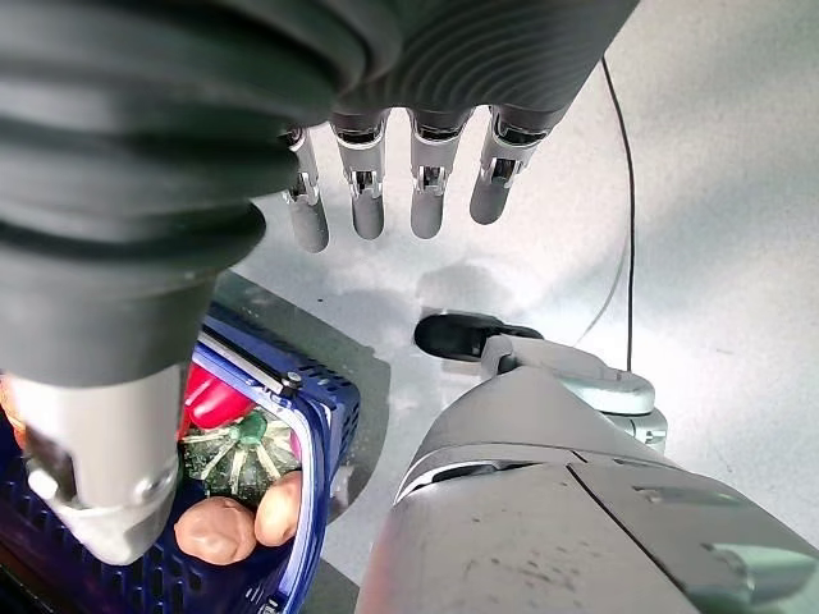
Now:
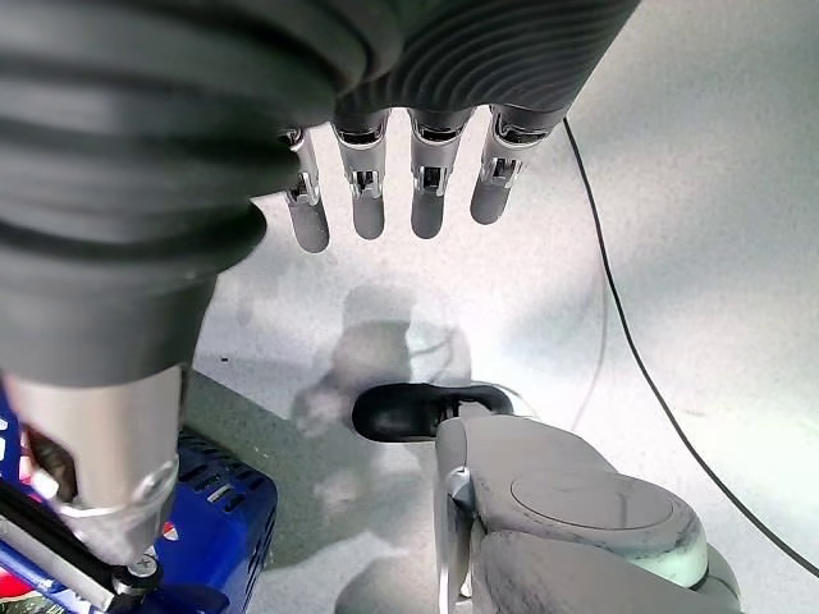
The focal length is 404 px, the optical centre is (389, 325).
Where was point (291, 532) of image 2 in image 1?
[370, 428]
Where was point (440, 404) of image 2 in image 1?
[485, 332]
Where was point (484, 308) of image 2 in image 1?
[527, 258]
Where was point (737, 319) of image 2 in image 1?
[775, 265]
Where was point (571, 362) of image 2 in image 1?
[605, 305]
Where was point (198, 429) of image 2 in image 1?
[303, 350]
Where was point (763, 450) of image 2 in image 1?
[791, 388]
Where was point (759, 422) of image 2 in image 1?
[789, 362]
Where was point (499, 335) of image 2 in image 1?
[540, 281]
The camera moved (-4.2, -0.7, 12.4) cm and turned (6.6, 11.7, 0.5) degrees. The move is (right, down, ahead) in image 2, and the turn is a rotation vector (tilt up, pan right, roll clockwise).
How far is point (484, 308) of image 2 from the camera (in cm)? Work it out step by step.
Match in image 1: (527, 258)
Lens distortion: small
With the camera's turn undone = (527, 258) rotated by (-6.6, -11.7, -0.5) degrees = (438, 306)
Shift in x = 438 - 484 = -46 px
Pixels from centre = 438 - 389 = 49 px
Depth = (focal length * move right - pixels from centre * move ahead) / shift = (404 * (-4.2) - 49 * 12.4) / (-46) = (-1696.8 - 607.6) / (-46) = -2304.4 / (-46) = 50.1 cm
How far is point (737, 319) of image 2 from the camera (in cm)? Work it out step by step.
Match in image 1: (775, 265)
Lens distortion: small
With the camera's turn undone = (775, 265) rotated by (-6.6, -11.7, -0.5) degrees = (638, 315)
Shift in x = 638 - 737 = -99 px
Pixels from centre = 638 - 389 = 249 px
Depth = (focal length * move right - pixels from centre * move ahead) / shift = (404 * (-4.2) - 249 * 12.4) / (-99) = (-1696.8 - 3087.6) / (-99) = -4784.4 / (-99) = 48.3 cm
